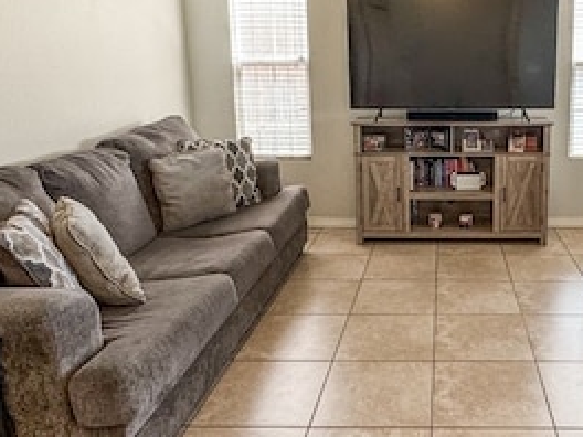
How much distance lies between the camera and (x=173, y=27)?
4540mm

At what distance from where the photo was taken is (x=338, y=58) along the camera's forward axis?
4.46m

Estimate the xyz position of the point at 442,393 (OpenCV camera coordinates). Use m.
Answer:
(0.65, 0.72, 2.48)

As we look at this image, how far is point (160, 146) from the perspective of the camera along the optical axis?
368 cm

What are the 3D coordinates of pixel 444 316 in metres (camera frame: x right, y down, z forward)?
(0.84, 0.52, 3.14)

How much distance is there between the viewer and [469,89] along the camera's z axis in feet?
13.0

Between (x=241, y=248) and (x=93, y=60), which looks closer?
(x=241, y=248)

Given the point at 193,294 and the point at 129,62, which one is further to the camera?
the point at 129,62

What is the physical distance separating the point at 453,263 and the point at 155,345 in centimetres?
225

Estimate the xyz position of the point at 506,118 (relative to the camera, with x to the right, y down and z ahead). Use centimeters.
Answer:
(159, -74, 410)

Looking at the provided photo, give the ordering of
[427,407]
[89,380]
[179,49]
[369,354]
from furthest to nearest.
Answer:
[179,49], [369,354], [427,407], [89,380]

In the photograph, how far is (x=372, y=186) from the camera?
166 inches

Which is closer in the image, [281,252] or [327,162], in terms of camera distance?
[281,252]

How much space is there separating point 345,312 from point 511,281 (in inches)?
41.3

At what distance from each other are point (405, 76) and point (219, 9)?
5.07ft

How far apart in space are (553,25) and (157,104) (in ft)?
9.21

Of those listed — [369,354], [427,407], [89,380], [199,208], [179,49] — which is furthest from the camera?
[179,49]

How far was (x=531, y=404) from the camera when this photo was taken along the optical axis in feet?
7.63

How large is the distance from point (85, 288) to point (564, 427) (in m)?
1.88

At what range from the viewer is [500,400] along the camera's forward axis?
2382 mm

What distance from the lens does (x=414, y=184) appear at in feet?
13.9

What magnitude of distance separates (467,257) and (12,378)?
2743 mm

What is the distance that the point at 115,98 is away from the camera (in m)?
3.91
